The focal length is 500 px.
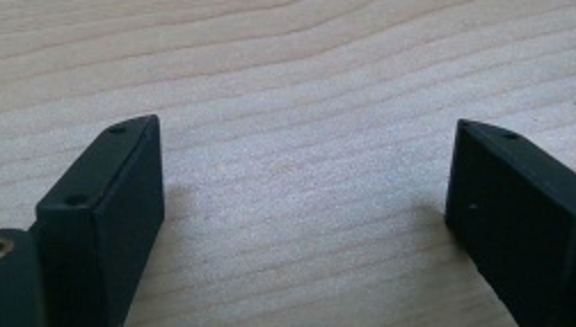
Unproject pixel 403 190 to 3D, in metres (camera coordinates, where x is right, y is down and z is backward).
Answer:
(0.026, 0.006, -0.114)

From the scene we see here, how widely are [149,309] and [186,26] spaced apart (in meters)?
0.073

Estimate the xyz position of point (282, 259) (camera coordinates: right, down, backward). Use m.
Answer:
(-0.001, 0.020, -0.106)

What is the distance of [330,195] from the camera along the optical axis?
0.112 metres

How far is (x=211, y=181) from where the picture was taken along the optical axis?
4.41 inches

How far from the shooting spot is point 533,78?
0.423ft

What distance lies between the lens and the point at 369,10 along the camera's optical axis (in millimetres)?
136

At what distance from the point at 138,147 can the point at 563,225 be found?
0.063 meters

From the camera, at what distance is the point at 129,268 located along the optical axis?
0.078m

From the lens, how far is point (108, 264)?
0.228 feet

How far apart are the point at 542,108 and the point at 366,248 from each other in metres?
0.059

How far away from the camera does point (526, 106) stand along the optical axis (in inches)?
4.93

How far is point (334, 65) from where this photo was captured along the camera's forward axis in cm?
12.8

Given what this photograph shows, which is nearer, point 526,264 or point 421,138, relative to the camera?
point 526,264

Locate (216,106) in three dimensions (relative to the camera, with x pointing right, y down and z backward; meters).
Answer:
(-0.018, -0.014, -0.120)

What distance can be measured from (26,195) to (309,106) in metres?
0.069

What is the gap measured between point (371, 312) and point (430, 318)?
1.2 cm

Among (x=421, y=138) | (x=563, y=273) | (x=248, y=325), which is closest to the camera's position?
(x=563, y=273)

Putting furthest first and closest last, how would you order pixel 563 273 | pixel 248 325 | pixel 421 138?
pixel 421 138, pixel 248 325, pixel 563 273

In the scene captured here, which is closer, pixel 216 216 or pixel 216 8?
pixel 216 216

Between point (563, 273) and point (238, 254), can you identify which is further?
point (238, 254)

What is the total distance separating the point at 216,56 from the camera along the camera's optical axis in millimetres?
127
